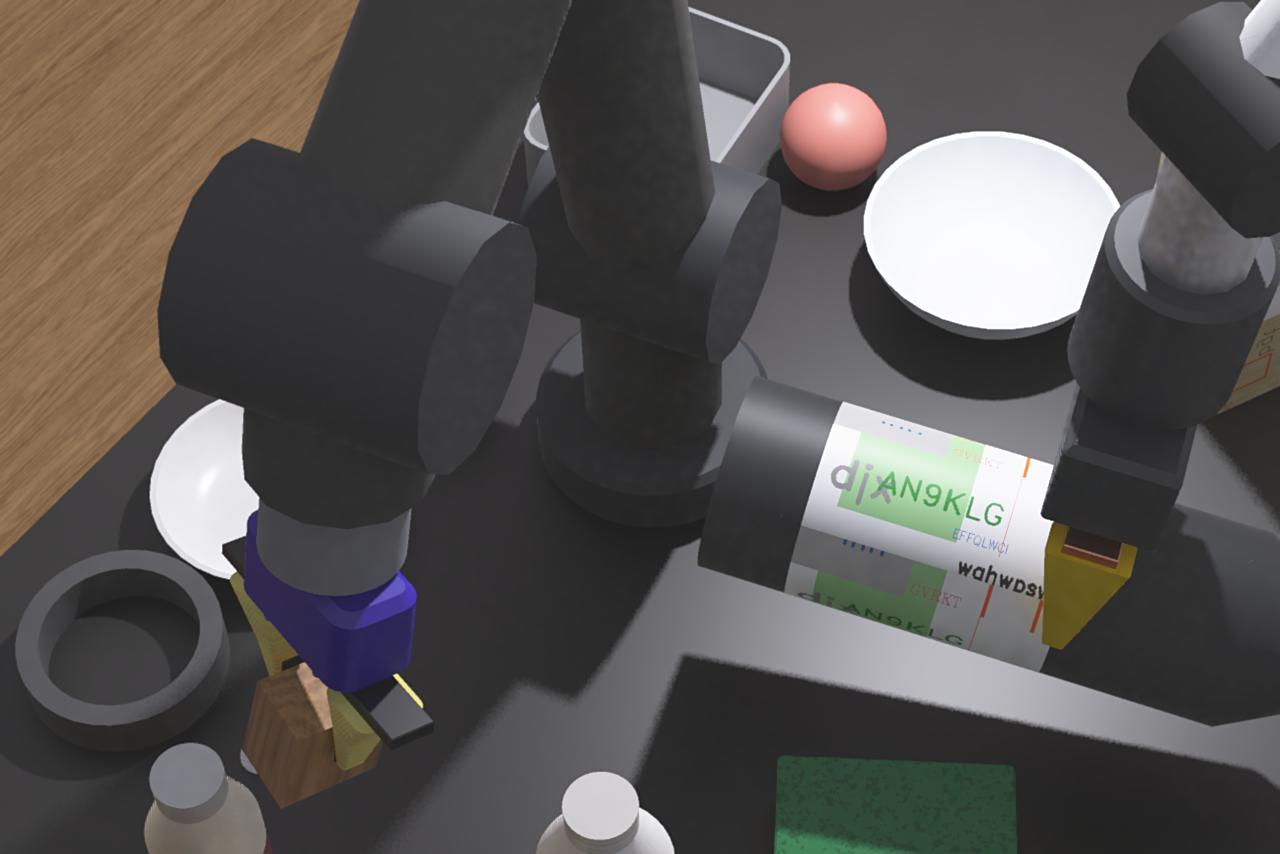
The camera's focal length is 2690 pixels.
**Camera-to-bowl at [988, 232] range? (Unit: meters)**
1.42m

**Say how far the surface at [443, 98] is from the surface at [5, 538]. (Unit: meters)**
1.60m

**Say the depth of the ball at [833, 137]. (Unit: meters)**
1.41m

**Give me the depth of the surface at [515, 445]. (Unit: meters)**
1.35m

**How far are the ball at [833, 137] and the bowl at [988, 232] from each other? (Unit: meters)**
0.10m

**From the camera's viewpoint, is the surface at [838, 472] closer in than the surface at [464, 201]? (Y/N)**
N

